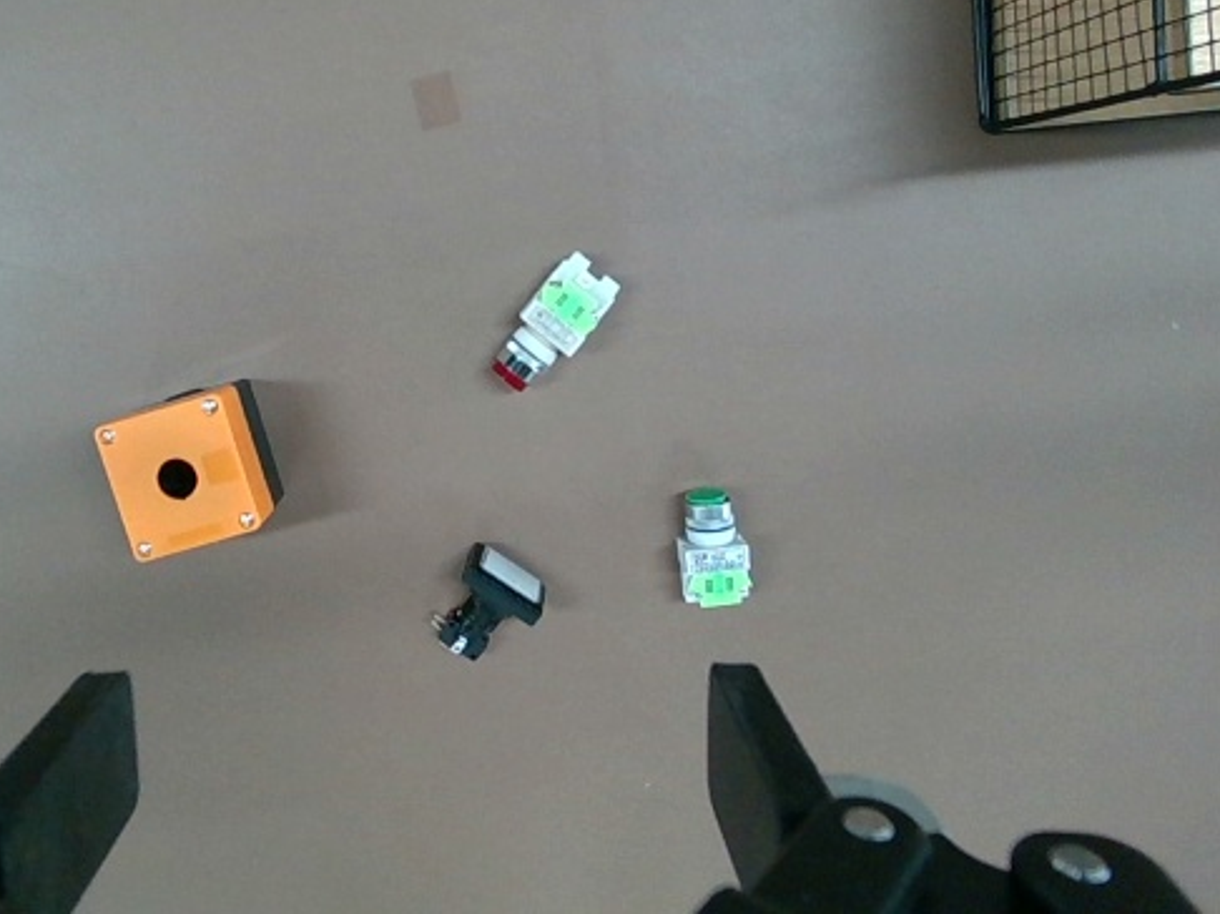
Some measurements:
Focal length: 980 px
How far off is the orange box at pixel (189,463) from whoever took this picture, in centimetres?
Roughly 52.2 centimetres.
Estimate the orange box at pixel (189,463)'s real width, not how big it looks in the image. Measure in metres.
Something like 0.086 metres.
